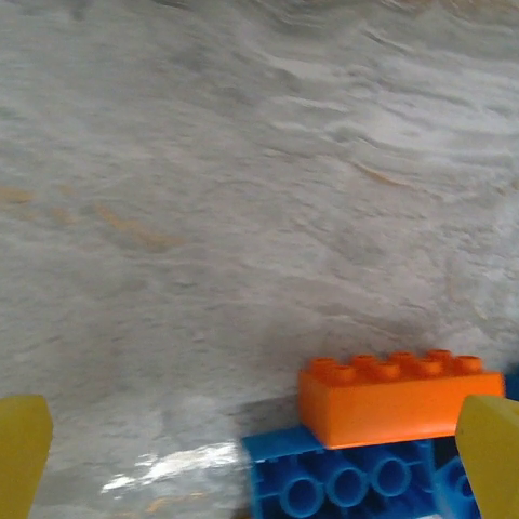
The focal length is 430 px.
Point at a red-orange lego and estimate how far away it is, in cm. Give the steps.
Pixel: (399, 395)
Endpoints: (298, 405), (505, 390)
Apparent span = √((505 - 298)² + (405 - 390)²) = 208 px
Real span ≈ 7.1 cm
Depth = focal length · real span / apparent span = 430 · 7.1 / 208 = 14.7 cm
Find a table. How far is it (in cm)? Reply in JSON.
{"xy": [221, 162], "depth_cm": 16.0}
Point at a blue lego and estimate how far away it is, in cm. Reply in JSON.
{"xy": [329, 481], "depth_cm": 14.1}
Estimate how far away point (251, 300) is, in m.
0.160
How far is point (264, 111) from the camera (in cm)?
16.4
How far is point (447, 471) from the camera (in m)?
0.153
